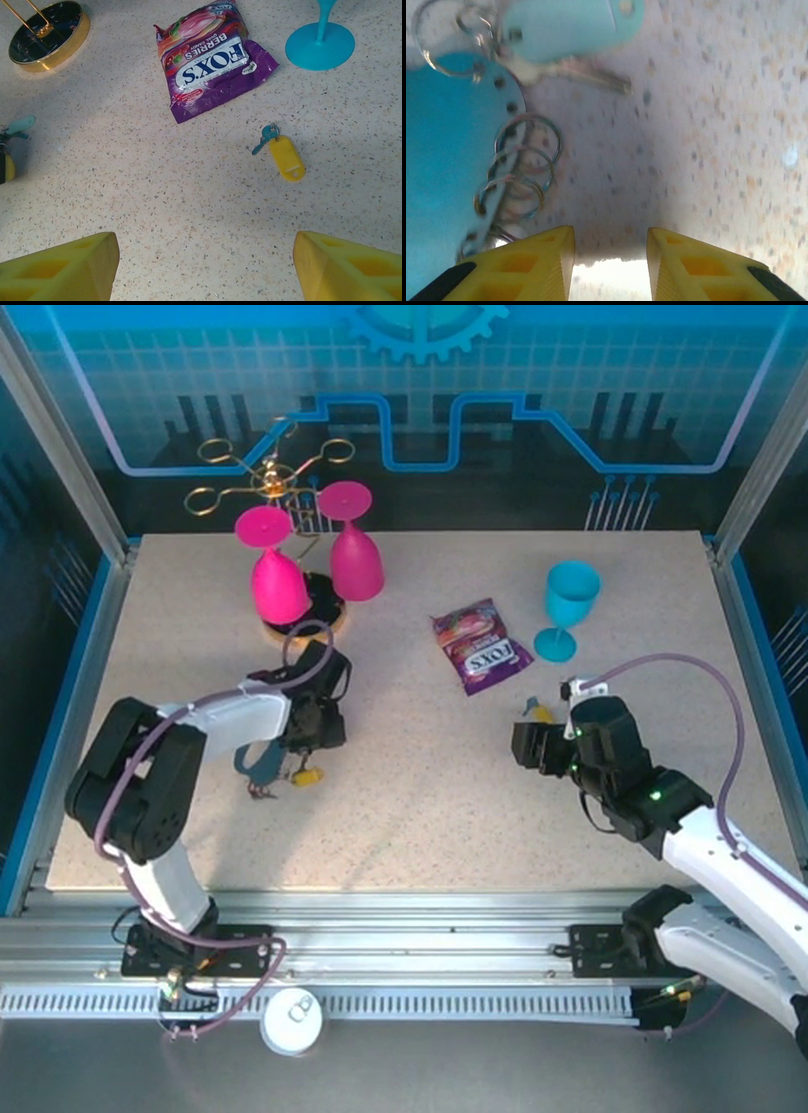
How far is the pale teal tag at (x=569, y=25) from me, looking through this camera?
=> 87 mm
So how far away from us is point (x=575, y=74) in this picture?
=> 89 mm
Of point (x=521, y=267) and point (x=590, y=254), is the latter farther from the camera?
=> yes
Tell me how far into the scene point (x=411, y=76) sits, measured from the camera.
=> 86 mm
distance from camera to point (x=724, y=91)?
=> 93 mm
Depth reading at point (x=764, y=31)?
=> 91 mm
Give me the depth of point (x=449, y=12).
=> 84 mm
